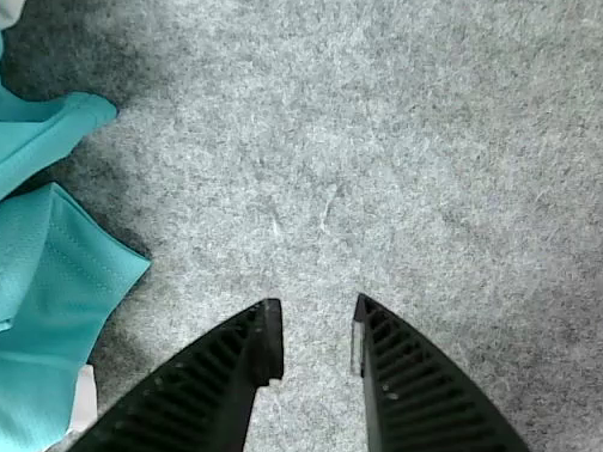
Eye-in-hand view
(1) camera to pixel (335, 188) distance pls
[A] 41.0 centimetres [B] 20.3 centimetres
Solution: [B] 20.3 centimetres
(2) Can you estimate how far pixel (418, 322) is from pixel (590, 197)?
[A] 12.5 centimetres [B] 8.0 centimetres [C] 5.2 centimetres [D] 3.3 centimetres
Solution: [B] 8.0 centimetres
(3) How distant is pixel (335, 188) from pixel (455, 342)?
[A] 8.3 centimetres [B] 5.9 centimetres
Solution: [A] 8.3 centimetres
(4) depth from camera for pixel (455, 342)
[A] 13.1 centimetres [B] 22.4 centimetres
Solution: [B] 22.4 centimetres
(5) Distance between pixel (332, 224) and pixel (409, 107) please
[A] 7.7 centimetres [B] 17.3 centimetres [C] 11.6 centimetres [D] 5.2 centimetres
Solution: [D] 5.2 centimetres
(6) Check whether the distance from the camera to pixel (332, 224) exceeds 30 centimetres.
[A] Yes [B] No
Solution: [B] No
(7) how far away is pixel (102, 295) from the camera in this shot
[A] 21.0 centimetres [B] 34.6 centimetres [C] 57.2 centimetres [D] 12.7 centimetres
Solution: [A] 21.0 centimetres
